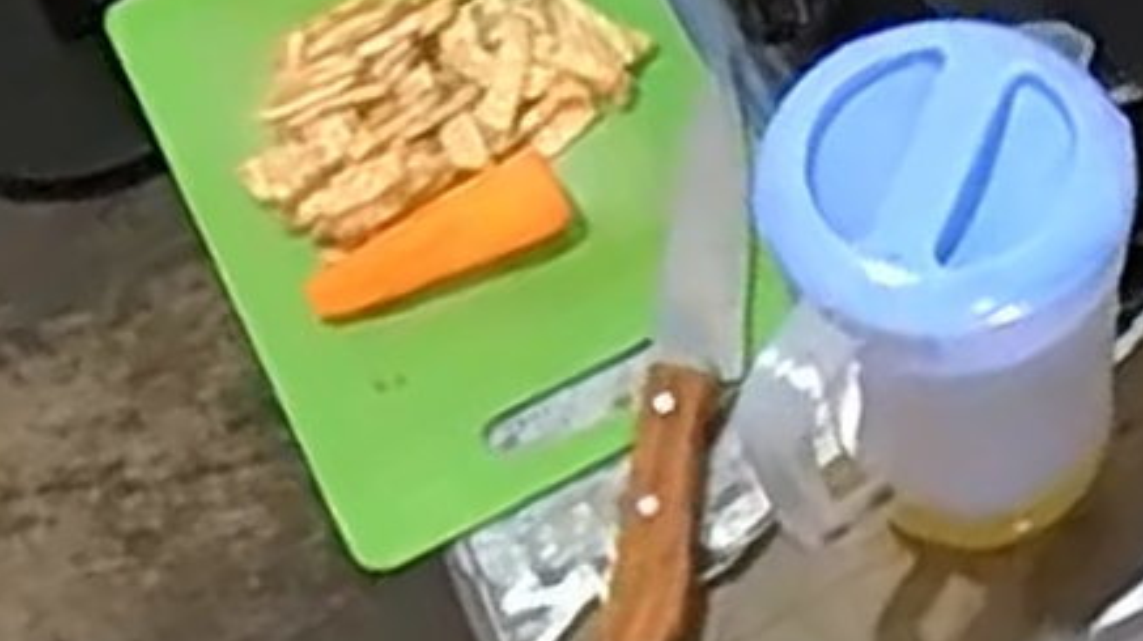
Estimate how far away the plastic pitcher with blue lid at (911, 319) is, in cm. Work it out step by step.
Opposite edges: (935, 21), (935, 547)
Physical size ≈ 16.4 cm
Size in pixels = 547 - 21 = 526 px
Focal length ≈ 2040 px
Depth = focal length * physical size / size in pixels = 2040 * 16.4 / 526 = 63.6 cm
